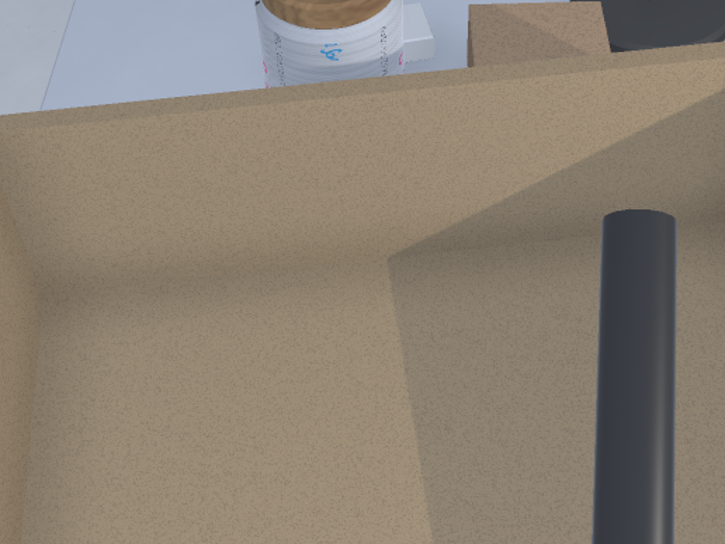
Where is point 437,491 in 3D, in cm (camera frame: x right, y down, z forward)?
(3.4, 9.9, 53.6)

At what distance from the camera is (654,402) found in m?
0.327

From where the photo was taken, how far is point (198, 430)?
0.561 meters

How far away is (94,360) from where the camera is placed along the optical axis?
58.9cm

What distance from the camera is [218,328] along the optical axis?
1.965 ft

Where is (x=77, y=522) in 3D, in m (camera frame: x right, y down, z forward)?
(-0.128, 0.113, 0.532)

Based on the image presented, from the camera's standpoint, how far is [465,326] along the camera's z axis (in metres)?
0.594

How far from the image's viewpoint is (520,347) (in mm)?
585

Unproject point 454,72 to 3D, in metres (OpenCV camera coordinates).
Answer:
(0.043, -0.092, 0.542)

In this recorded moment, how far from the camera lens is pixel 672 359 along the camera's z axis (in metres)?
0.334

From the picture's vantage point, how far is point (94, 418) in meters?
0.567

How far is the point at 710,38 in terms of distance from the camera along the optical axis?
71.4 cm
